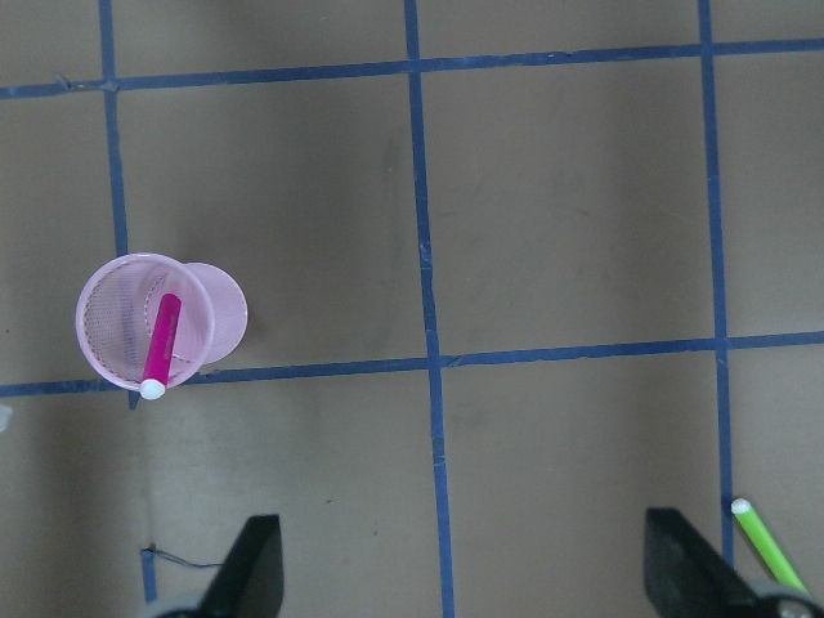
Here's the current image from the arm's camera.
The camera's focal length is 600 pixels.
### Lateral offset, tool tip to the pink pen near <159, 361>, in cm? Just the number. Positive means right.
-18.0

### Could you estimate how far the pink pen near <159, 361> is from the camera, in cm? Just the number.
39.2

